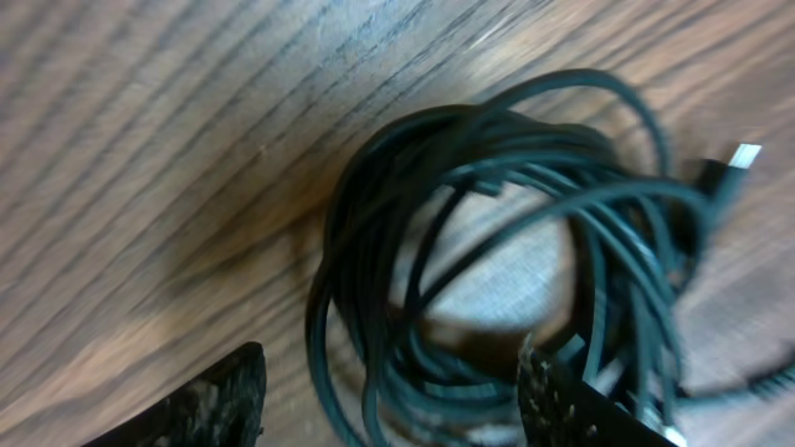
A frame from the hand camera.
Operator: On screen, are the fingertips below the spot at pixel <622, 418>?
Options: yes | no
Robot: no
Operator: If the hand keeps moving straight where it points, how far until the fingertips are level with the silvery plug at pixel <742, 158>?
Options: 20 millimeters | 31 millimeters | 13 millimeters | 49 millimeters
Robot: 49 millimeters
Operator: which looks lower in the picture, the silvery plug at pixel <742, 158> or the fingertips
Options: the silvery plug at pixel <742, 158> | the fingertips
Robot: the fingertips
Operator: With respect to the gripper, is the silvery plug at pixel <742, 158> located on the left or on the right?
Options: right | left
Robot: right
